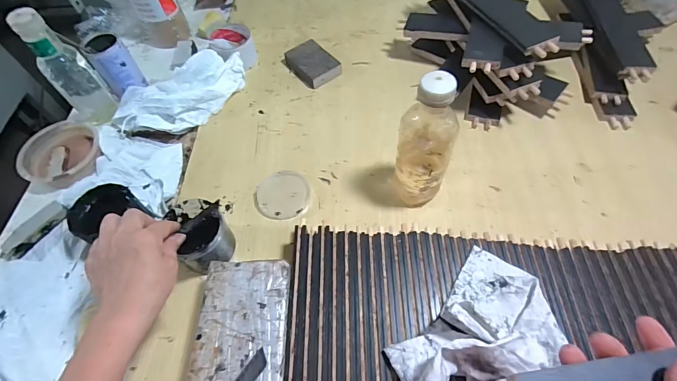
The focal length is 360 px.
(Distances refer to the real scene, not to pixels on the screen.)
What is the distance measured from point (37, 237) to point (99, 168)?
13.5 centimetres

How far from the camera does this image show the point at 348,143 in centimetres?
61.5

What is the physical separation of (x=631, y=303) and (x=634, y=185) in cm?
22.4

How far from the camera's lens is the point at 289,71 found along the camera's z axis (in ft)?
2.32

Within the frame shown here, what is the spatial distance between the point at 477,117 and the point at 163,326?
1.904ft

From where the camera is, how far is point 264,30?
79.3 centimetres

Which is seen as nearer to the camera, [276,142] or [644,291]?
[644,291]

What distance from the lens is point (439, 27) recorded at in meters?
0.64

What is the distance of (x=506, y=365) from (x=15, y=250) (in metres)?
0.68

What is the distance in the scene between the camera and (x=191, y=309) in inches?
18.60

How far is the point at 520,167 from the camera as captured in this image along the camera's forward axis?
58.1 centimetres

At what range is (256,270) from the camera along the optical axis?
16.93 inches

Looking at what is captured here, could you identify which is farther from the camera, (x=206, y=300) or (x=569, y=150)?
(x=569, y=150)

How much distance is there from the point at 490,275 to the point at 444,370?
0.478 ft

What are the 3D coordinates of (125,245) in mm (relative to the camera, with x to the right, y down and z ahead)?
(-215, 55, 361)

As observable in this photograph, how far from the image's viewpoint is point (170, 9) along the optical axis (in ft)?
2.42

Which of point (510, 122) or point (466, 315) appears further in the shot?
point (510, 122)

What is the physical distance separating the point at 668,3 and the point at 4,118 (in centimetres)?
213.0

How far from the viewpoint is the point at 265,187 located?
57.2cm

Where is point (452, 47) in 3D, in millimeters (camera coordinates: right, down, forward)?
(216, -271, 675)

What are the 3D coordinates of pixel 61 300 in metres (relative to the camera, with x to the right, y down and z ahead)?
(-0.391, 0.155, 0.504)

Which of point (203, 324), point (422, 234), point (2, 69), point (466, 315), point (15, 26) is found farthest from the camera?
point (2, 69)

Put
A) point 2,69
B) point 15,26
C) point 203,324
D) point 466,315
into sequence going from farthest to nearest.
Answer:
point 2,69, point 15,26, point 203,324, point 466,315
